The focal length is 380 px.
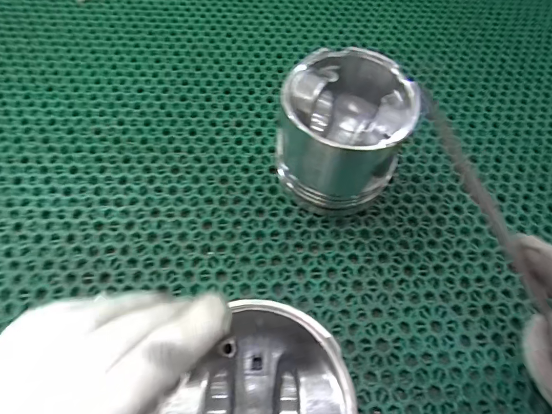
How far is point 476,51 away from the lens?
41.2 cm

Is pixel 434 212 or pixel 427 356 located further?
pixel 434 212

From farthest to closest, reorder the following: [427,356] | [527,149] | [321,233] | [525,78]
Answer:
[525,78] > [527,149] > [321,233] > [427,356]

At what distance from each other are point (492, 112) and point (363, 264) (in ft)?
0.702

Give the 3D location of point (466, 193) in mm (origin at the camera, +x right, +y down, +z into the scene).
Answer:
(162, -11, 320)

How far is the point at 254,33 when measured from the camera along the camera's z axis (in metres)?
0.410

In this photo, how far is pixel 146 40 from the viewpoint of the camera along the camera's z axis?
0.398m

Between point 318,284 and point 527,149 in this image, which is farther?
point 527,149

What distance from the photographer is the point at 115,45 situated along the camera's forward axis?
392 mm

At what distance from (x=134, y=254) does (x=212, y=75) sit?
0.195 metres

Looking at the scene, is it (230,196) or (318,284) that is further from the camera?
(230,196)

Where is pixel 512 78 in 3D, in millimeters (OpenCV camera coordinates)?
(247, -134, 392)

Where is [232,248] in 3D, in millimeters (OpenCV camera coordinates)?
(-33, 32, 291)

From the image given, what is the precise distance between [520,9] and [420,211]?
32.6 cm

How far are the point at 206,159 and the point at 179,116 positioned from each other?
0.182 feet

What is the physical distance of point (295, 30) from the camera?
41.6cm

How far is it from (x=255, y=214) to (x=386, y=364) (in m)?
0.145

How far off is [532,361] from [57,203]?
1.141 ft

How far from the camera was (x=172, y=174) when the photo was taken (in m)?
0.320

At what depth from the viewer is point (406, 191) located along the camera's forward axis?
0.322 m

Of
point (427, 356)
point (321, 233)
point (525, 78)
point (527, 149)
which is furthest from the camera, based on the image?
point (525, 78)

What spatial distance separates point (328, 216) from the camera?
308mm

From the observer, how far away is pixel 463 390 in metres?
0.251
